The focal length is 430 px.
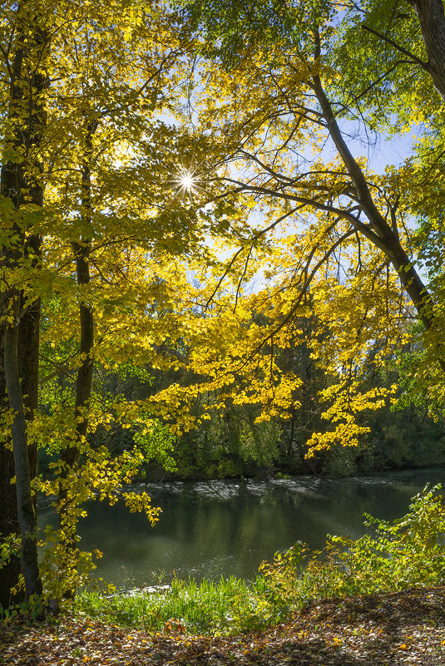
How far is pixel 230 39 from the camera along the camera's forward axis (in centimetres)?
518

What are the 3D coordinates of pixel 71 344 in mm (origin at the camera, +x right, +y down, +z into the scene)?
(-3165, 245, 9055)

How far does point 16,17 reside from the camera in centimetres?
479

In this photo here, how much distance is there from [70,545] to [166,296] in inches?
151

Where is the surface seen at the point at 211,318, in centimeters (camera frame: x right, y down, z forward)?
(-15, -21, 611)

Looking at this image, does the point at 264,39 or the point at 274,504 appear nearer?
the point at 264,39

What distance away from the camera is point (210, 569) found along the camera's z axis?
10227 mm

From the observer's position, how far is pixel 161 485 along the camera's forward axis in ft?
70.8

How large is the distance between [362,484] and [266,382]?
56.9ft

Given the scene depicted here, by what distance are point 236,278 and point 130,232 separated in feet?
9.47

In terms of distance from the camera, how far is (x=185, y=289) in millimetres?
6574

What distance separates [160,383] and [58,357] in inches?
631

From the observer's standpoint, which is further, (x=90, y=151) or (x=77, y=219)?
(x=90, y=151)

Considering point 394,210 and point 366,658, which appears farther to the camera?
point 394,210

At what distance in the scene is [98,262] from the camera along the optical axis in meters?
6.35

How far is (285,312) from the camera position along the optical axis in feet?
24.3

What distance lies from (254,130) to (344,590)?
6.51m

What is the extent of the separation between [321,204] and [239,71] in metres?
2.23

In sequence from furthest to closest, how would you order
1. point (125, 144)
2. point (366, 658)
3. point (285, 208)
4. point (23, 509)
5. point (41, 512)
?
point (41, 512) > point (285, 208) > point (125, 144) > point (23, 509) > point (366, 658)

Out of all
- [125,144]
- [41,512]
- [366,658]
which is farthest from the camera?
[41,512]

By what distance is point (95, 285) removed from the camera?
541cm

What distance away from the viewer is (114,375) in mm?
21188

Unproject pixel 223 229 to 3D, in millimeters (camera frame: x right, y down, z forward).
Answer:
(8, -1031, 4270)
